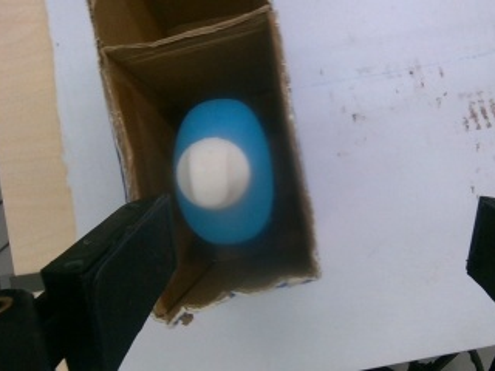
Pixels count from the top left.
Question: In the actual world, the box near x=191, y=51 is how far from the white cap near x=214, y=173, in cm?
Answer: 9.8 cm

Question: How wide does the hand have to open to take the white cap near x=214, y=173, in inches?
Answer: 1.3 in

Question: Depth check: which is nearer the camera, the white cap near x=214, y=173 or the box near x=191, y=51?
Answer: the white cap

